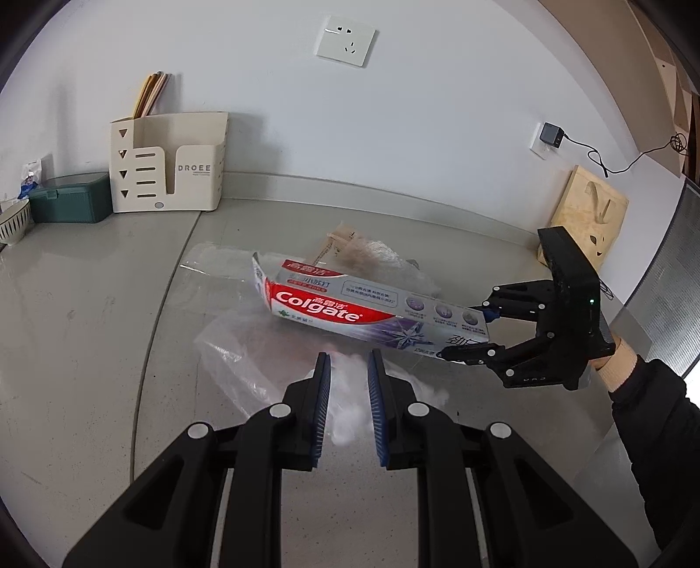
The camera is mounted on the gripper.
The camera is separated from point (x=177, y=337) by 20.6 cm.
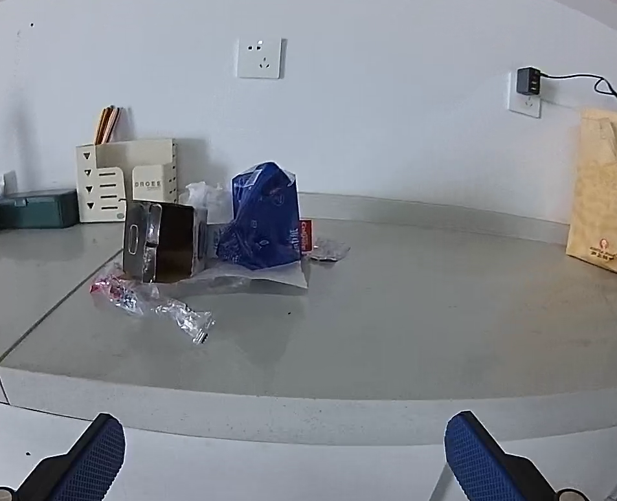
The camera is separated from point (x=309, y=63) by 75.9 cm.
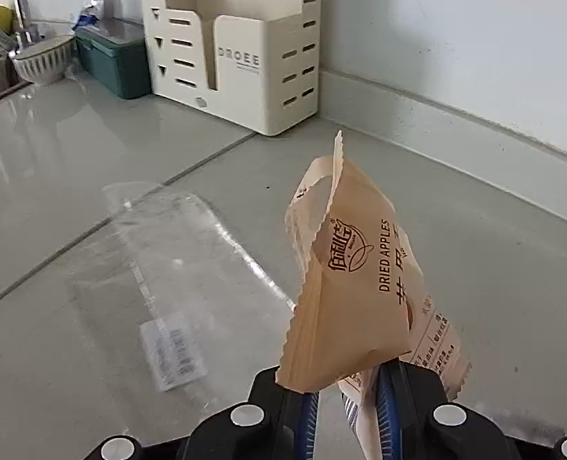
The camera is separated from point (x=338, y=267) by 10.1 cm.
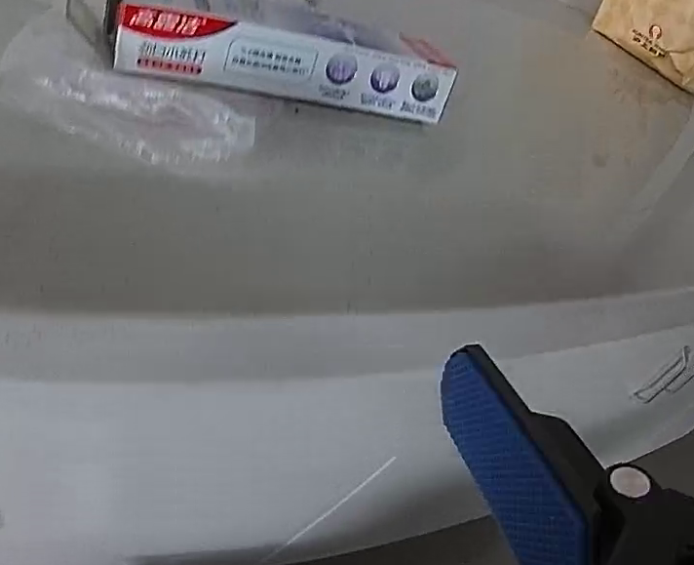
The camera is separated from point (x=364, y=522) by 76.0 cm.
